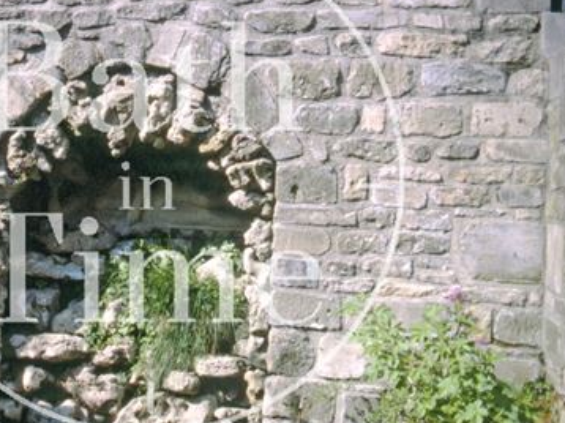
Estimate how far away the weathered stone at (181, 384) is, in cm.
511.7
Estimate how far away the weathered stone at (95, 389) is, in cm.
521.5
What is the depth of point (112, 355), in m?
5.211
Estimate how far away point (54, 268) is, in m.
5.402
